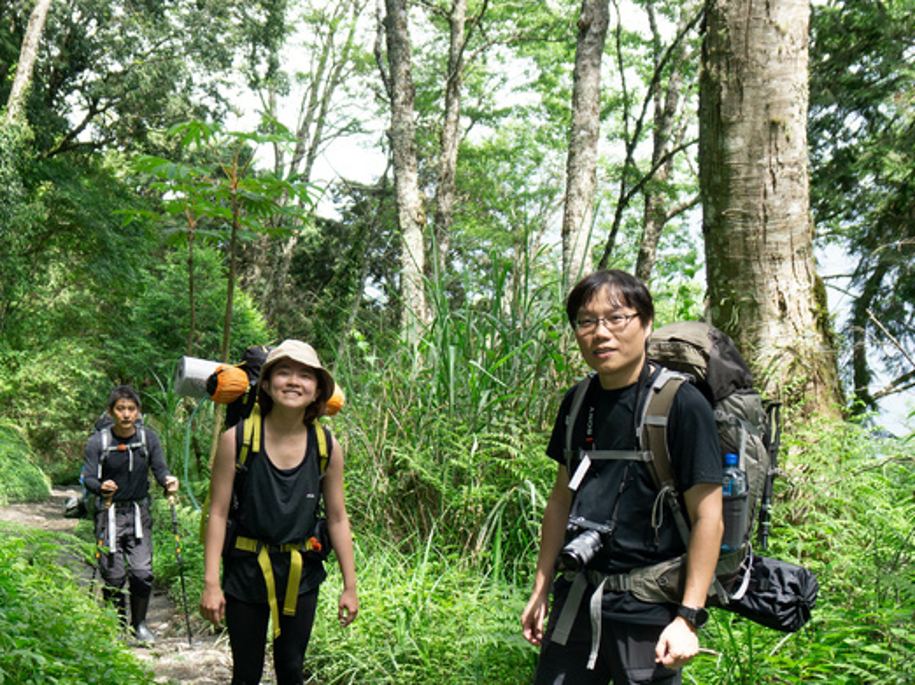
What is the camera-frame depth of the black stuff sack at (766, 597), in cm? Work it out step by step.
Opposite edges: (733, 578), (814, 604)
Actual size across the line of sight ≈ 28.0 cm
Size in the image = √((814 - 733)² + (604 - 578)²) = 85 px
Focal length ≈ 980 px
Depth = focal length × actual size / size in the image = 980 × 28.0 / 85 = 322.8 cm
